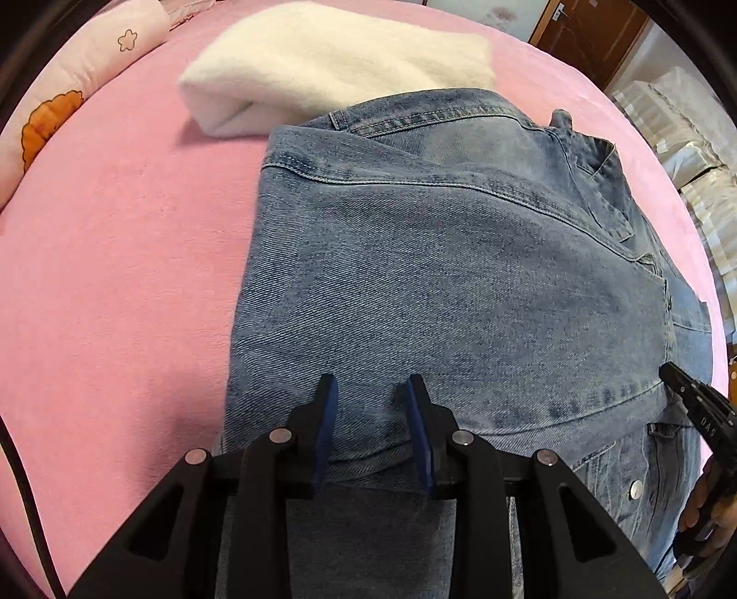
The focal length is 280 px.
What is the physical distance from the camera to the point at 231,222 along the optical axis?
0.145m

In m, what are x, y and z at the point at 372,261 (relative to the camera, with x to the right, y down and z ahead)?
(0.003, -0.024, 0.133)

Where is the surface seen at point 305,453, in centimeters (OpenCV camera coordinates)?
(-1.8, 4.1, 7.4)

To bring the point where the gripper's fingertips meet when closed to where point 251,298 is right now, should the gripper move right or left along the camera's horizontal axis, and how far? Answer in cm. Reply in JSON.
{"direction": "left", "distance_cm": 5.5}

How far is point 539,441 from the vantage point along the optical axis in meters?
0.111

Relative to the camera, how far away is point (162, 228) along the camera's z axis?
13.9cm

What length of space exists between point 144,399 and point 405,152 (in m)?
0.200

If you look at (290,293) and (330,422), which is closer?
(330,422)

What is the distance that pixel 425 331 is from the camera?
0.126 metres

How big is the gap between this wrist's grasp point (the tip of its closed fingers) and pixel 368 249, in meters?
0.065

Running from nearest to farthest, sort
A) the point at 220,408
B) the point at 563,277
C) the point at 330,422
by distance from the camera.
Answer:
the point at 330,422 → the point at 220,408 → the point at 563,277

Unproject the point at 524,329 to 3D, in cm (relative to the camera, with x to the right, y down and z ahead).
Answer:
(8.0, 0.9, 12.8)

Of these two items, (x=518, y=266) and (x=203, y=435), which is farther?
(x=518, y=266)

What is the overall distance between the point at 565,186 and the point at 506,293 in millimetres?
136

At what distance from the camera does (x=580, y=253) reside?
0.503ft

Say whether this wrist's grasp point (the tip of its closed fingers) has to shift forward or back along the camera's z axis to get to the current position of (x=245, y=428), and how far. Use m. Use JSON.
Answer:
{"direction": "back", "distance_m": 0.023}

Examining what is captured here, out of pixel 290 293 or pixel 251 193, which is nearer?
pixel 290 293

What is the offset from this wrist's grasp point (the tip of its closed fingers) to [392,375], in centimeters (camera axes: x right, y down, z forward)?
(1.1, -0.8, -1.0)

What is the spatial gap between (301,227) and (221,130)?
129mm

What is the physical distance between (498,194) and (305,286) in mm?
124

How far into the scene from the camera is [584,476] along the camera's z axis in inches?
4.31

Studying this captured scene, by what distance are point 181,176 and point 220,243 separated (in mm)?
76

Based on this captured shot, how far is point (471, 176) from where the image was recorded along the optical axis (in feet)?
0.479

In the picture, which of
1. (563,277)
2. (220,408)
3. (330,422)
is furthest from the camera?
(563,277)

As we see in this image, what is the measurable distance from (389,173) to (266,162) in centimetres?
7.5

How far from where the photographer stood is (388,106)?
0.478ft

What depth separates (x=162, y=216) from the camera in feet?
0.463
